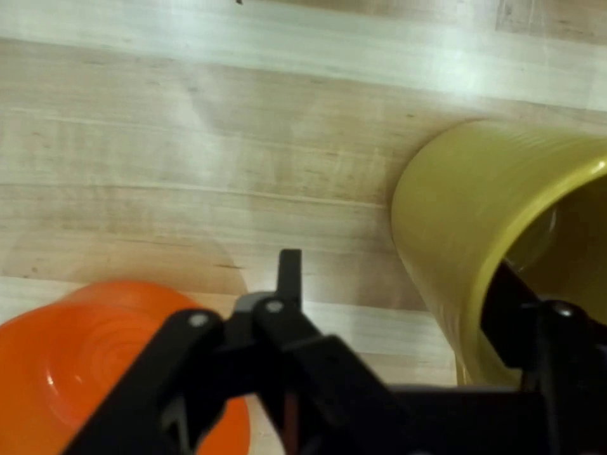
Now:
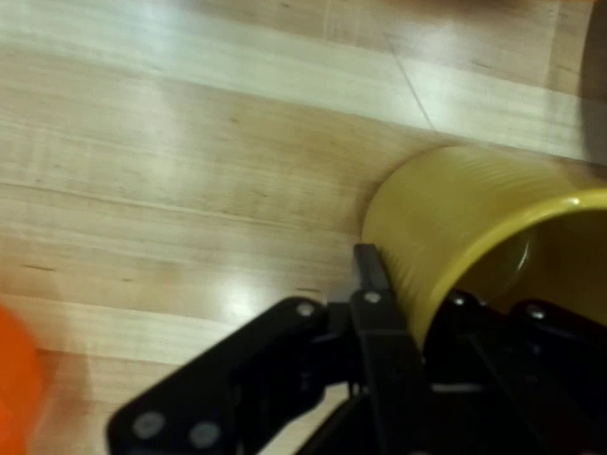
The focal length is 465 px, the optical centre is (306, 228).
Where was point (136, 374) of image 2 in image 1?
hidden
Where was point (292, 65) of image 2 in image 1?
[466, 58]
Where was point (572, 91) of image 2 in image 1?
out of view
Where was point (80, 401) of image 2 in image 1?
hidden
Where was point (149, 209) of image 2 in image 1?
[329, 206]
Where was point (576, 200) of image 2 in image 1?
moved
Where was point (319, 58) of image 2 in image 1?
[493, 49]
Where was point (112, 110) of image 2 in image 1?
[300, 116]
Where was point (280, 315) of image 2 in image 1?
on the gripper
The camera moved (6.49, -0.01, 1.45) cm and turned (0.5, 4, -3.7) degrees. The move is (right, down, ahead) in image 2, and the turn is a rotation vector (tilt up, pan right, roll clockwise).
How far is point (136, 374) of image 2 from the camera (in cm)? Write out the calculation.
Same point in image 1: hidden, so can't triangulate
Estimated depth ≈ 22.8 cm
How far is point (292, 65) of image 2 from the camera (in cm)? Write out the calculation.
Same point in image 1: (466, 58)
Lens distortion: small
With the camera's turn undone = (466, 58) rotated by (-0.5, -4, 3.7) degrees = (440, 76)
Disparity in x = 440 - 292 = 148 px
Pixels from centre = 440 - 306 = 134 px
Depth = (focal length · move right - pixels from centre · move ahead) / disparity = (465 · 6.49 - 134 · 1.45) / 148 = (3017.85 - 194.3) / 148 = 2823.55 / 148 = 19.1 cm
